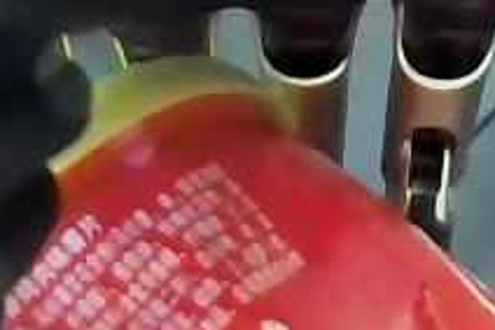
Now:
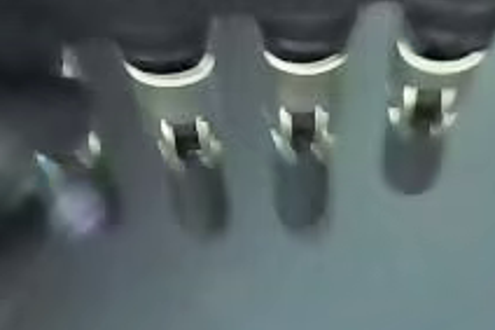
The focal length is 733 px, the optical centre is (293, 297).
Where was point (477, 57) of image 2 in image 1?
on the gripper
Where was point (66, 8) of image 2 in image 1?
on the gripper
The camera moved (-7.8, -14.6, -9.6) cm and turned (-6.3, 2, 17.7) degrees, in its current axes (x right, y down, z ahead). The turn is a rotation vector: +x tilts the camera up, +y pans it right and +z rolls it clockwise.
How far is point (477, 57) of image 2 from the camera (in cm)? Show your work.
Same point in image 1: it moves with the camera, so can't triangulate
Depth ≈ 11.6 cm
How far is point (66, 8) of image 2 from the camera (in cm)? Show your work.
Same point in image 1: it moves with the camera, so can't triangulate
Depth ≈ 6.2 cm
